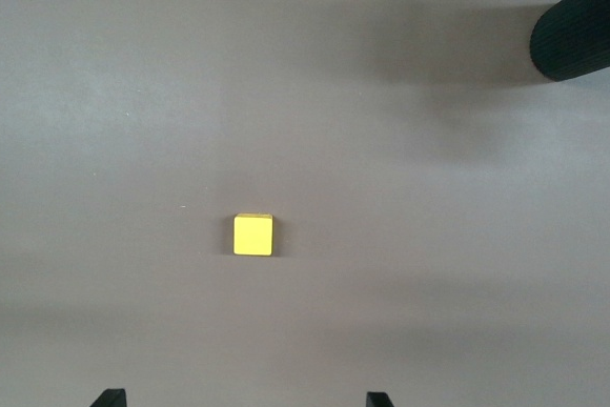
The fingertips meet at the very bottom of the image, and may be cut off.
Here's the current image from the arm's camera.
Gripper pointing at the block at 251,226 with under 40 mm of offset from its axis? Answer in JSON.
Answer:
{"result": false}
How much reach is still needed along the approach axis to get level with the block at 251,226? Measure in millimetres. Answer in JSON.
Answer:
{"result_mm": 377}
